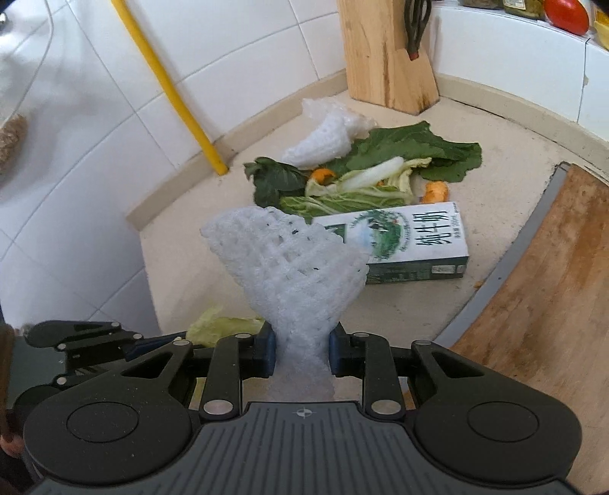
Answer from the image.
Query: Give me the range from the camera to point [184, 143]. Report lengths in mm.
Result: Estimated at 418 mm.
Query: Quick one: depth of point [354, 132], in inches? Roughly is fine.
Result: That's 14 in.
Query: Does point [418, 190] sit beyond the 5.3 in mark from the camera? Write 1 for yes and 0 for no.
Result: 1
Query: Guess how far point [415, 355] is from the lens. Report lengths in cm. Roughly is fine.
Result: Its depth is about 8 cm.
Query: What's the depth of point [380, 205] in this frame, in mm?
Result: I'd say 247 mm.
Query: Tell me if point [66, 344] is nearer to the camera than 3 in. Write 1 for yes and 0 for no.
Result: 0
